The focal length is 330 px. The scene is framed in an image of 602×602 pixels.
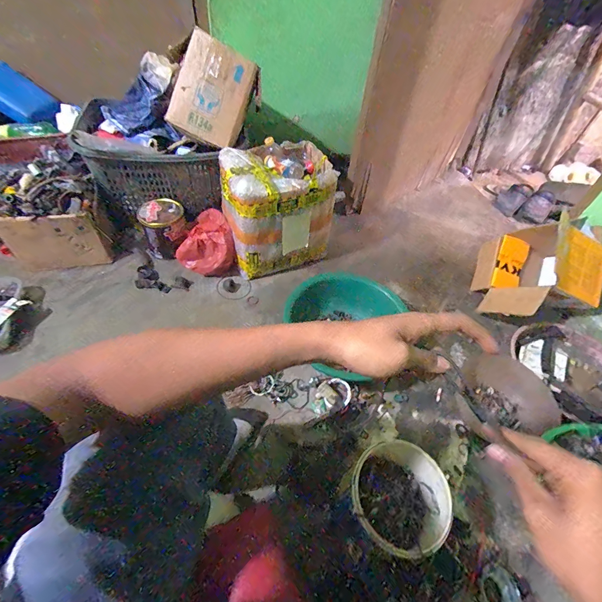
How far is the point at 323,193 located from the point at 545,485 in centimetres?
87.9

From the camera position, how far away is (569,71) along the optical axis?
150.6cm

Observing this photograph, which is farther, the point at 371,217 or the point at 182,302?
the point at 371,217

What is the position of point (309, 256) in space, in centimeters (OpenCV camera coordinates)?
(2.9, -16.2, 118.9)

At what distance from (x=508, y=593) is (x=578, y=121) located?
6.713 feet

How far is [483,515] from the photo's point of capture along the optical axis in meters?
0.73

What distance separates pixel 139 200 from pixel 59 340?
0.52 meters

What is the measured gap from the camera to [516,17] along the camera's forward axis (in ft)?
3.99

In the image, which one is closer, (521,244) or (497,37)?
(521,244)

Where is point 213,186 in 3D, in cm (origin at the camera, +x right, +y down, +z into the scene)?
(-30.4, -40.1, 114.6)

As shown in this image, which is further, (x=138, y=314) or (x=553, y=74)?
(x=553, y=74)

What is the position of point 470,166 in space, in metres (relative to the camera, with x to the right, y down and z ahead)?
(0.913, -0.723, 1.766)

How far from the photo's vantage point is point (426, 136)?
4.572 feet

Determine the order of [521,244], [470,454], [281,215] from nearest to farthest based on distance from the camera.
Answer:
1. [470,454]
2. [281,215]
3. [521,244]

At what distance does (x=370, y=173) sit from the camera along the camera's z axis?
133.9cm

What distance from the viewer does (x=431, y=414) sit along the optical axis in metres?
0.89

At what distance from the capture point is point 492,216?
1483 millimetres

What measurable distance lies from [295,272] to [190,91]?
63.6 centimetres

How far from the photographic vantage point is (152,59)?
113.7 centimetres

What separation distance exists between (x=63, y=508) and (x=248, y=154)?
97.3cm

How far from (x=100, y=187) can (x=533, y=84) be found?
191.3 centimetres

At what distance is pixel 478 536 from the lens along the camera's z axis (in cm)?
70.4

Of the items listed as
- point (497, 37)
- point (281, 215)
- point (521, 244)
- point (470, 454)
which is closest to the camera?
point (470, 454)
